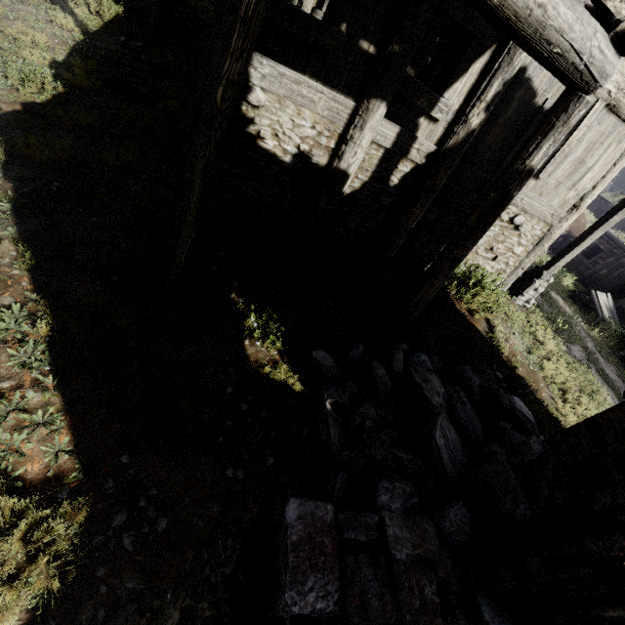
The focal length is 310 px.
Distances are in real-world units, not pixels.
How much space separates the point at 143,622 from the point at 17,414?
2482 mm

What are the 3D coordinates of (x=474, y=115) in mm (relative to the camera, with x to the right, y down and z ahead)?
(3121, -3800, 6035)

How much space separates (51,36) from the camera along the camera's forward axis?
962 cm

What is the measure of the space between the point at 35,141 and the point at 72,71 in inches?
173

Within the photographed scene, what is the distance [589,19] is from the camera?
375 centimetres

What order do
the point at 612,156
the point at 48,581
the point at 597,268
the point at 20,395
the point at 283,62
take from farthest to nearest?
the point at 597,268
the point at 612,156
the point at 283,62
the point at 20,395
the point at 48,581

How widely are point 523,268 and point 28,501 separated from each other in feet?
39.2

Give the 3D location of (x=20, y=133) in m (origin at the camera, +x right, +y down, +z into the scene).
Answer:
(-6.16, -3.79, 6.61)

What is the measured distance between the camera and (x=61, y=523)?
9.41ft

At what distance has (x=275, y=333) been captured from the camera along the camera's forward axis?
17.7 ft

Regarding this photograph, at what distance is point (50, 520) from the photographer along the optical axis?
2.89 meters

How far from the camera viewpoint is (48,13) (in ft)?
34.2

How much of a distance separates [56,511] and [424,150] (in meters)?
7.95

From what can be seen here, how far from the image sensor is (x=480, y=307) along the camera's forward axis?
912cm

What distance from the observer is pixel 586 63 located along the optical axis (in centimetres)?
397

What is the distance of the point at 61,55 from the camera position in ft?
30.1

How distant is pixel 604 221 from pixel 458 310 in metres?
5.37

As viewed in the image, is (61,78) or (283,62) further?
(61,78)

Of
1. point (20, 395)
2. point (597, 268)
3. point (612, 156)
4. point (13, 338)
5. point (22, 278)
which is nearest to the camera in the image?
point (20, 395)

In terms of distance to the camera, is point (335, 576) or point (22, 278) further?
point (22, 278)

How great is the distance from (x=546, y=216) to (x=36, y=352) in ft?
37.2

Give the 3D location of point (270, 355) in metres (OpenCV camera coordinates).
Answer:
(-0.71, 0.73, 5.22)

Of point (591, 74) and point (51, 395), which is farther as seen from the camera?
point (591, 74)
